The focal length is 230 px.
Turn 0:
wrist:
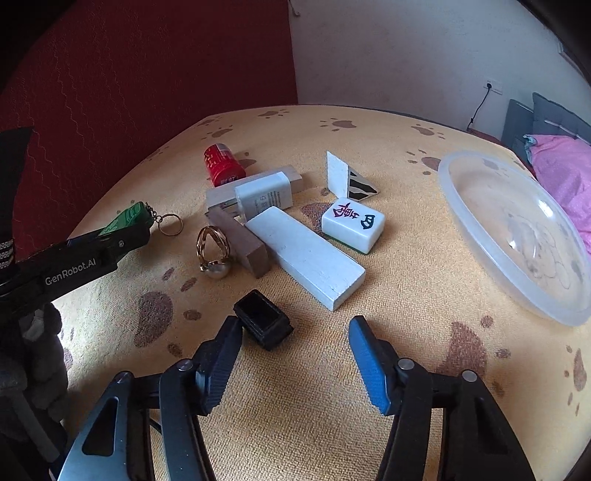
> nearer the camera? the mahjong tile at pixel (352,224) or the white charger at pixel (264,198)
The mahjong tile is closer.
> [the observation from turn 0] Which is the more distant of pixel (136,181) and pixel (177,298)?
Pixel (136,181), it's more distant.
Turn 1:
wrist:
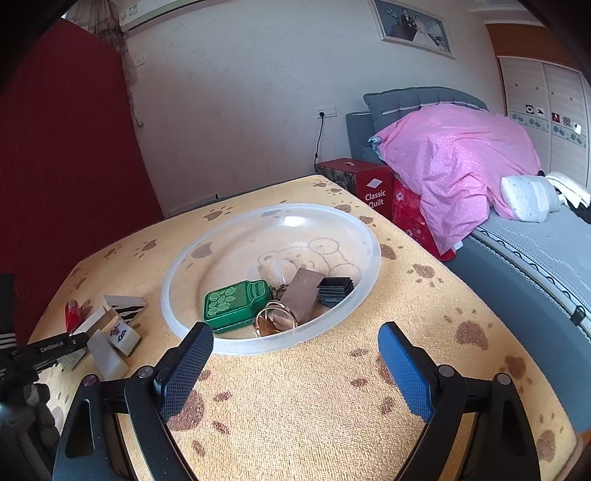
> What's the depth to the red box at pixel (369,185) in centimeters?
It's about 123.3 cm away.
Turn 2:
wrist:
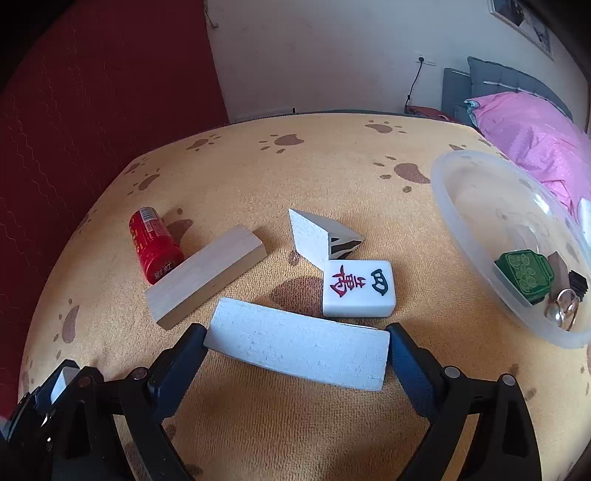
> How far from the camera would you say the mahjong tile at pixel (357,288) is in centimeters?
It's 11.4 cm away.
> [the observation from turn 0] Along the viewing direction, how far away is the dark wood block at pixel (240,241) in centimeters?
Its depth is about 13.7 cm.
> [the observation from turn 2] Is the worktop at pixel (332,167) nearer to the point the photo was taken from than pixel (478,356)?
nope
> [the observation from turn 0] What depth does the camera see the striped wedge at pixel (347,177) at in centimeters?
I'd estimate 16.3 cm.
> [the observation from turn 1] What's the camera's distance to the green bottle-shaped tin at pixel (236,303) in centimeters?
Maybe 18.9 cm.
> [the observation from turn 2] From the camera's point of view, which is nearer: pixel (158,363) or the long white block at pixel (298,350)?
Pixel (158,363), by the look of it.
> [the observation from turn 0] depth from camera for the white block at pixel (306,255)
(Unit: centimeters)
It's about 14.1 cm away.
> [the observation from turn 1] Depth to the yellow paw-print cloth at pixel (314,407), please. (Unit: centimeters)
Close to 12.6 cm.
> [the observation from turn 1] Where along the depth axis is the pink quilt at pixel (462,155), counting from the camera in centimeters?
73.7 cm, roughly.
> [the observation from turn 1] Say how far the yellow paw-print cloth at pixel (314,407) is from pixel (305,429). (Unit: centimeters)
About 1.7 cm.
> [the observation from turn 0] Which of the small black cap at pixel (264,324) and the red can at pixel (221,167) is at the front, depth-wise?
Closer: the small black cap
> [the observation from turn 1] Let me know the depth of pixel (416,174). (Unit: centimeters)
Around 105.5 cm.
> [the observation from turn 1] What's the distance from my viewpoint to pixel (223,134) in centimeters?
About 135.6 cm from the camera.
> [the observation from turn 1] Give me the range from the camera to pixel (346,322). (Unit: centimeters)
17.8 cm.
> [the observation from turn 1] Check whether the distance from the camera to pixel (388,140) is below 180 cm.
yep
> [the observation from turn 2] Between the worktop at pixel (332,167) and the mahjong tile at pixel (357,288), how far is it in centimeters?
~15.5 cm
